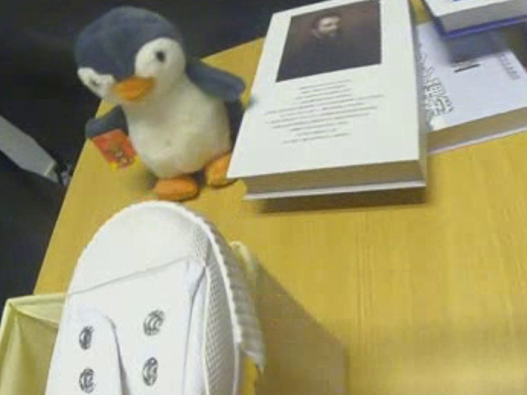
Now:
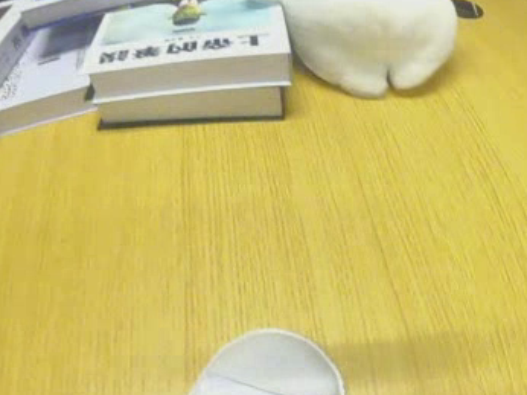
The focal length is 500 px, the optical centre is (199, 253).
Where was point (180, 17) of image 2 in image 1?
out of view
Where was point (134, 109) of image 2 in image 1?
out of view
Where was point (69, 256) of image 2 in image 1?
out of view
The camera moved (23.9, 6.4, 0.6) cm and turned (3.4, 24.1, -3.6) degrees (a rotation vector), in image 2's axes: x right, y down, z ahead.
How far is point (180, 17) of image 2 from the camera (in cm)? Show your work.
In image 1: out of view, so can't triangulate
Estimated depth ~ 39.9 cm
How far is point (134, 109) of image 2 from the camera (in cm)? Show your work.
In image 1: out of view, so can't triangulate
Estimated depth ~ 40.5 cm
